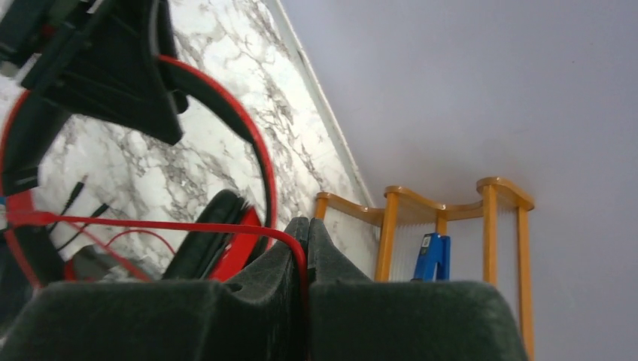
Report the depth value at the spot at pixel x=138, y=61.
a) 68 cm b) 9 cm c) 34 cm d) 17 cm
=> d
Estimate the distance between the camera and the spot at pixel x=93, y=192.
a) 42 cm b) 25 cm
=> a
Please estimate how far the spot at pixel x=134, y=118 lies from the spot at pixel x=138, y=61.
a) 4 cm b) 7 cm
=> a
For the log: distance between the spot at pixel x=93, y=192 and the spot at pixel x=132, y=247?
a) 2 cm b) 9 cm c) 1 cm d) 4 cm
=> b
